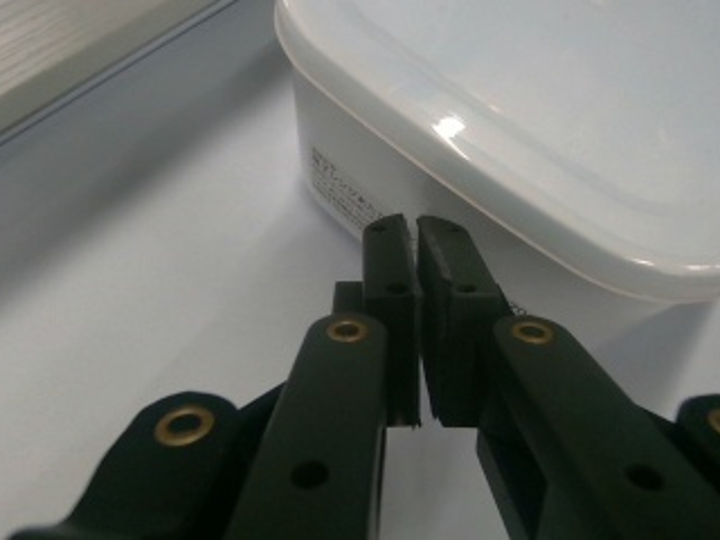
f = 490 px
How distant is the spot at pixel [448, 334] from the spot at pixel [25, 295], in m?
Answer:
Around 0.115 metres
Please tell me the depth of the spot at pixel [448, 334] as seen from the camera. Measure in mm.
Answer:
Around 81 millimetres
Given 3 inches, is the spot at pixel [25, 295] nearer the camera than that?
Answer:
No
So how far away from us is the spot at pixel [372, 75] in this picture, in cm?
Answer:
Around 8.5 centimetres
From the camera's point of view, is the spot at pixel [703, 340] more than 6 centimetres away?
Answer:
Yes
